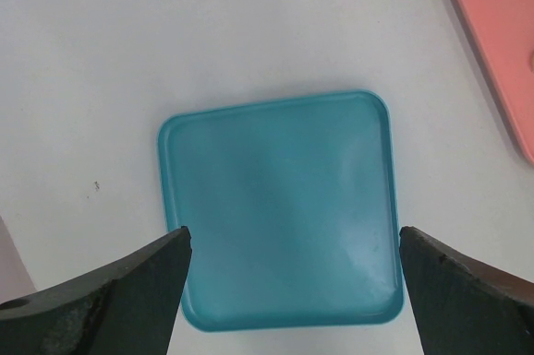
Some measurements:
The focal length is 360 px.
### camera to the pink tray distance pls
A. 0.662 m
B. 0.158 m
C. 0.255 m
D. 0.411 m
C

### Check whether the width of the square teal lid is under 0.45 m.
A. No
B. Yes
B

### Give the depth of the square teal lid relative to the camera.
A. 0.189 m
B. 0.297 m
B

